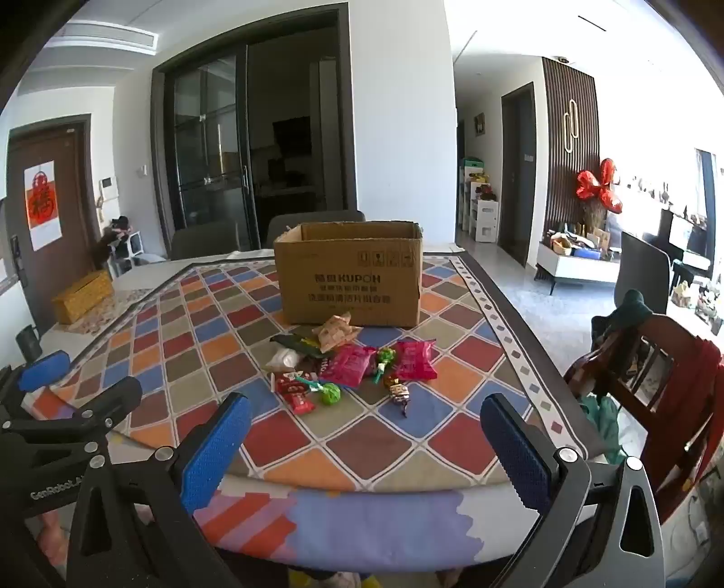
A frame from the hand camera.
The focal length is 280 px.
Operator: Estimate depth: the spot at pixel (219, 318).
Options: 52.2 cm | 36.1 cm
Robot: 52.2 cm
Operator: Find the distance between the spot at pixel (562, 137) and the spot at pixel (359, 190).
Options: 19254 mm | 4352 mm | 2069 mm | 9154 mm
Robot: 2069 mm
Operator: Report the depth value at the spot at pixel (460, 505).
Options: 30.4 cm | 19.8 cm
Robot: 19.8 cm
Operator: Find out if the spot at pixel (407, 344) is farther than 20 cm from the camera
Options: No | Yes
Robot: Yes
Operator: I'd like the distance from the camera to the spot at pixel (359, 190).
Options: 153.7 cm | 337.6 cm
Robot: 153.7 cm
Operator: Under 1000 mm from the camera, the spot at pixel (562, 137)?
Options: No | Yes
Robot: No
